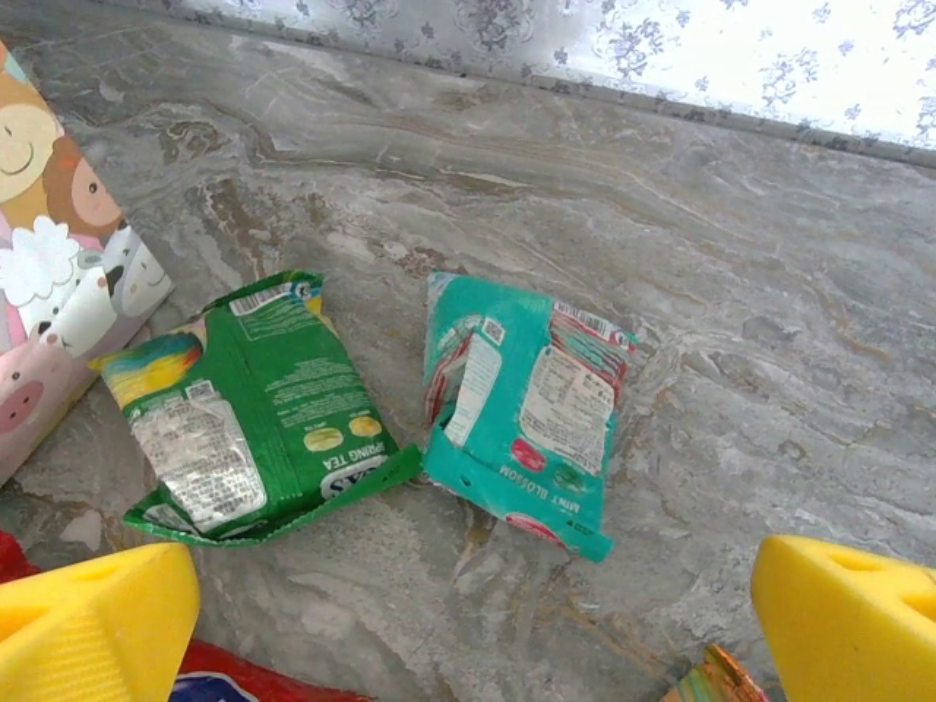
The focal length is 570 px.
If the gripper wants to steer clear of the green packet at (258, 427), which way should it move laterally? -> right
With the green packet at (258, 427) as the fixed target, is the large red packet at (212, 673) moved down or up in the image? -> up
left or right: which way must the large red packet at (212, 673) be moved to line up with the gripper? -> right
